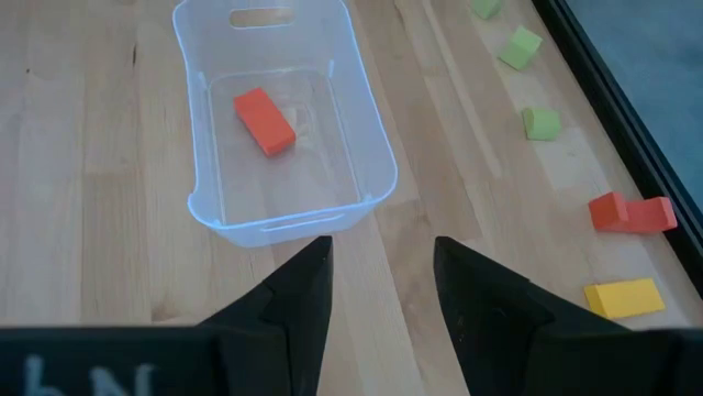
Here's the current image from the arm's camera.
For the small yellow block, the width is 2.9 centimetres.
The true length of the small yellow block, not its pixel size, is 6.3 centimetres.
